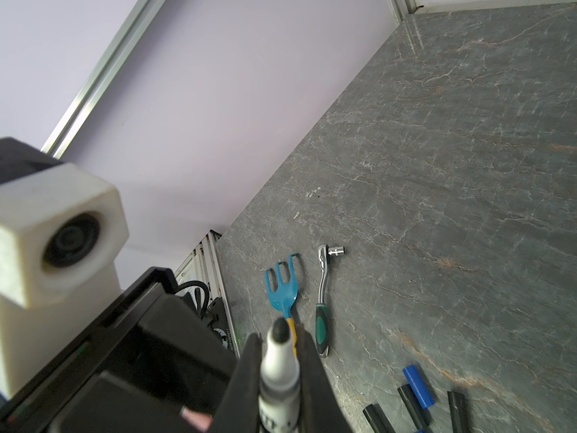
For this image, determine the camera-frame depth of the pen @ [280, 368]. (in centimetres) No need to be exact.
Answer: 7 cm
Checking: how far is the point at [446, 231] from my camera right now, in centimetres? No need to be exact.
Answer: 32 cm
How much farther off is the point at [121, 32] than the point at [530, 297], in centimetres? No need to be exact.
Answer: 14 cm
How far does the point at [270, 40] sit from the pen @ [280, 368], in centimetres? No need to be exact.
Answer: 59 cm
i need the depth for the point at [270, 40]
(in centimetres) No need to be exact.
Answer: 50 cm
